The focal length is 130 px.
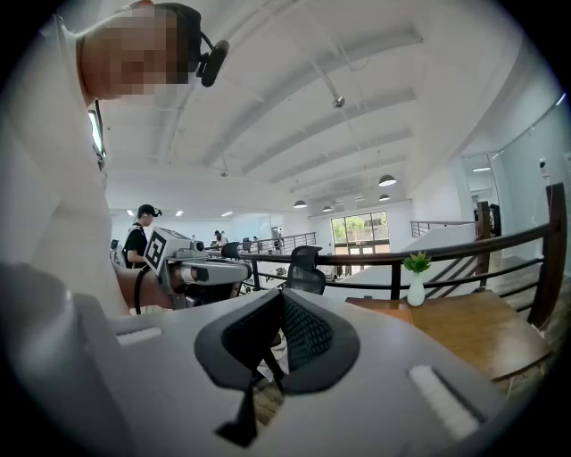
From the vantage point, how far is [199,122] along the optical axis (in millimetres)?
2237

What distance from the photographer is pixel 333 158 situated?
14.045 ft

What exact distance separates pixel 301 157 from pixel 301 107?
2.020 meters

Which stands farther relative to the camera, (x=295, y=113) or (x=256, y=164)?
(x=256, y=164)

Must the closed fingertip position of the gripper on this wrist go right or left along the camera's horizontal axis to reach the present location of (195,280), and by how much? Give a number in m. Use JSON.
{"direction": "left", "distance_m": 0.118}

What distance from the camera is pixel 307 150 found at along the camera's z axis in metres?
4.015

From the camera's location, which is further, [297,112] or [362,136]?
[362,136]

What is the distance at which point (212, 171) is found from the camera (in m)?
4.155

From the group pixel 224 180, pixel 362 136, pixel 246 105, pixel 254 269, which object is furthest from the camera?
pixel 224 180

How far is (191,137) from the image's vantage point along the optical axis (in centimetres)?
256.8

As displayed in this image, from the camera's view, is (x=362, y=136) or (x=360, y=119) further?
(x=362, y=136)

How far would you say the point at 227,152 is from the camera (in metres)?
3.620

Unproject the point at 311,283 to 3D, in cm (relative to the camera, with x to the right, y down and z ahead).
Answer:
(19.3, 38.3, 82.9)

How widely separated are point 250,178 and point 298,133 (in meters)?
2.799

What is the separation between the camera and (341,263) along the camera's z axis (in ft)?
3.099

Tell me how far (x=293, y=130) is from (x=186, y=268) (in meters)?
3.962

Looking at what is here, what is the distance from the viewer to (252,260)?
159.9cm

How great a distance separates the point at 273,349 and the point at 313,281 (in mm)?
517

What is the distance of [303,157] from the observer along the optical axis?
4.400 meters

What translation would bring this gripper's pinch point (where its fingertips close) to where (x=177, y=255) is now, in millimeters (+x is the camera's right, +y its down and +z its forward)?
(-161, -3, 77)

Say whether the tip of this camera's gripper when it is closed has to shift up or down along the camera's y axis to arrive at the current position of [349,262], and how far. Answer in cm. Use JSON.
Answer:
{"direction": "down", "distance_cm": 22.5}

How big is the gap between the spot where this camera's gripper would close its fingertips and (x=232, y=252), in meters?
1.376

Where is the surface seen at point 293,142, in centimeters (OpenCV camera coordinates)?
(33.3, -233.9, 348.4)

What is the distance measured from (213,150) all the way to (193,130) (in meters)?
0.950

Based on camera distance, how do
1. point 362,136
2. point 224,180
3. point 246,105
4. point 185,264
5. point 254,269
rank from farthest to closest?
point 224,180
point 362,136
point 246,105
point 254,269
point 185,264

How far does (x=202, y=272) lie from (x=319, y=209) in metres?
7.067

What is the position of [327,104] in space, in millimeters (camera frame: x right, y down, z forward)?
(1004, -2638, 2310)
